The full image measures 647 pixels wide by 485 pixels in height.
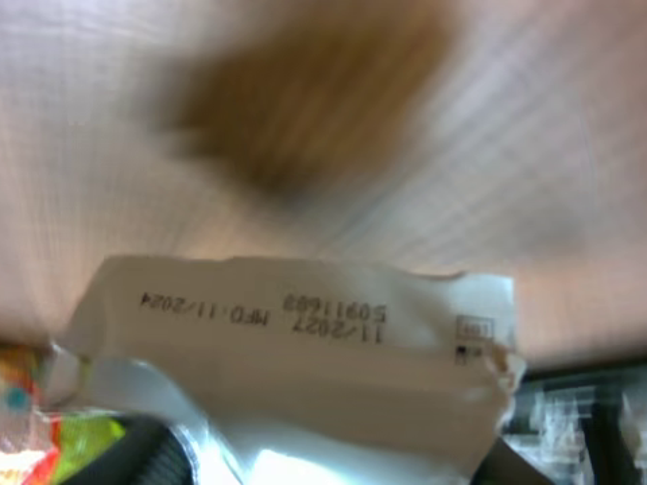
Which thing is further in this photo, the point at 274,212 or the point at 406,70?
the point at 274,212

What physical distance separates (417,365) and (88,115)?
0.234 ft

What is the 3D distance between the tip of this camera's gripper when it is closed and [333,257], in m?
0.049

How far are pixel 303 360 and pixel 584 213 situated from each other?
8.1 cm

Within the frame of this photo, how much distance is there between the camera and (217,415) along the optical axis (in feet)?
0.215

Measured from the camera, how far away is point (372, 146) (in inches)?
3.32

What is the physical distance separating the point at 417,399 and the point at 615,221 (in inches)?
3.15

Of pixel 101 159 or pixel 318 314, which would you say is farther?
pixel 101 159

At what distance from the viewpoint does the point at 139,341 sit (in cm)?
7.0

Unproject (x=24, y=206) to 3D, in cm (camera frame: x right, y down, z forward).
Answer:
(-7.6, -0.9, 10.9)

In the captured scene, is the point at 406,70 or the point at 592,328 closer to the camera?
the point at 406,70

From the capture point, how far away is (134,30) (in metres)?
0.062

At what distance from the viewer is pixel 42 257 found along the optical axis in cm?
14.0

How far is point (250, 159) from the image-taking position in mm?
89

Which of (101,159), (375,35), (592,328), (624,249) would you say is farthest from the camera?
(592,328)

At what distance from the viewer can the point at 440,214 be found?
108 mm

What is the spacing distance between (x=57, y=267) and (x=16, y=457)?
14.7 centimetres

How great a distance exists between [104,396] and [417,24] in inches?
2.93

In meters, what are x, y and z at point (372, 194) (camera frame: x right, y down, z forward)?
(0.011, -0.011, 0.100)

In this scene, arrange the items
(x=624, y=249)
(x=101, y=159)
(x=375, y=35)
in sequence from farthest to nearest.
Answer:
(x=624, y=249) > (x=101, y=159) > (x=375, y=35)

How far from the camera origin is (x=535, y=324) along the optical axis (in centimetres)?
19.3

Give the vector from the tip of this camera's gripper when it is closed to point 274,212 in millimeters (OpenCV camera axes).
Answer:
(-10, -42, 13)

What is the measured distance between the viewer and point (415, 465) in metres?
0.062

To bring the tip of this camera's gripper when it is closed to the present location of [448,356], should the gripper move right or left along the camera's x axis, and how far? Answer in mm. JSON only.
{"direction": "right", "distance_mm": 20}

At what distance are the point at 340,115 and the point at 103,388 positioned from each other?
0.061 m

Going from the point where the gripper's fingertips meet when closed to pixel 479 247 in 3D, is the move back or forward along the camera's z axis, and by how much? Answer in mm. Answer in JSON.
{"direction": "forward", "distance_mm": 29}

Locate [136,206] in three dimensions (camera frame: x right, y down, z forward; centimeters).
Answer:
(-4.7, -0.9, 10.8)
